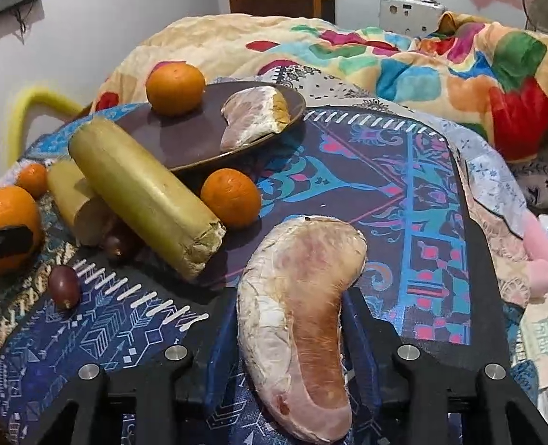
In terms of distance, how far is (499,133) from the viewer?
14.43 inches

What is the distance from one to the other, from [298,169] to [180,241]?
0.105 m

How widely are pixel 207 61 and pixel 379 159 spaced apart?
501 millimetres

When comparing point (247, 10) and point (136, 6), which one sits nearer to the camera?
point (136, 6)

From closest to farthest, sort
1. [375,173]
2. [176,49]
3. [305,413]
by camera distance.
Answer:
1. [305,413]
2. [375,173]
3. [176,49]

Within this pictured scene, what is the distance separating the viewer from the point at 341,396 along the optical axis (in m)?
0.086

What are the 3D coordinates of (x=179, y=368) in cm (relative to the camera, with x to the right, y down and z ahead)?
(-2.6, 3.8, 7.0)

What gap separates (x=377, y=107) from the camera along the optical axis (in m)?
0.247

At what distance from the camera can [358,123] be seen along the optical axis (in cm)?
23.8

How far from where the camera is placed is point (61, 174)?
17.6cm

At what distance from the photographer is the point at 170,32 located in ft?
2.188

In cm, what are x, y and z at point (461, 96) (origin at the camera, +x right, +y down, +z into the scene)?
(31.1, -21.4, 39.3)

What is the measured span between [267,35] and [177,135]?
588mm

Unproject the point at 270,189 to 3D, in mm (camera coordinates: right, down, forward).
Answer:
(-2, -20, 187)

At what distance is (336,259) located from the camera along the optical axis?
127 millimetres

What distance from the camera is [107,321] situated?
0.400 feet

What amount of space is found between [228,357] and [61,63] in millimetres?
1595

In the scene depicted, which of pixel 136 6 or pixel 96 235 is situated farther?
pixel 136 6

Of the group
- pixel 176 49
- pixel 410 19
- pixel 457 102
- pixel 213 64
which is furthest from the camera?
pixel 410 19

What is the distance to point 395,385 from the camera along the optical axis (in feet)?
0.204

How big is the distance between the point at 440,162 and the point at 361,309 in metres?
0.150

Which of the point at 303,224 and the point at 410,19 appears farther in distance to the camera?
the point at 410,19

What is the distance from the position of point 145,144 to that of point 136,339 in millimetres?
191
